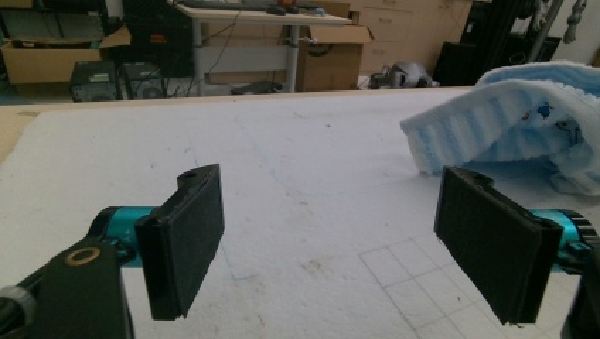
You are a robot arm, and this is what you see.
Taking the cloth @ <510, 120> as the reference, how far behind it is the point at <0, 132> in depth?
5.3 cm
